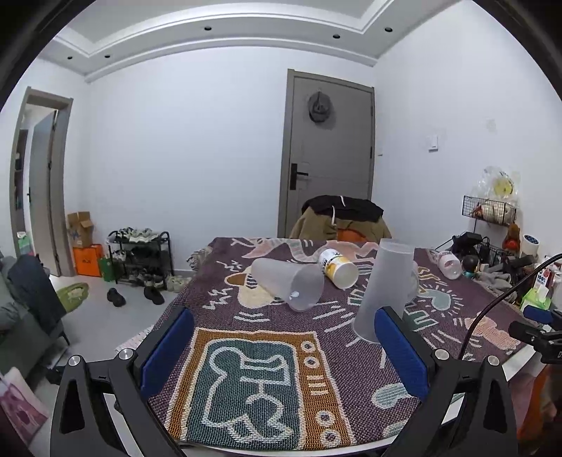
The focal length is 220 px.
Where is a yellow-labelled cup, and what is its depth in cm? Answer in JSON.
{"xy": [337, 267], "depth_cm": 45.4}
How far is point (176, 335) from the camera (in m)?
0.085
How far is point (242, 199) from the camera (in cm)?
185.0
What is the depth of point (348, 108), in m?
1.693
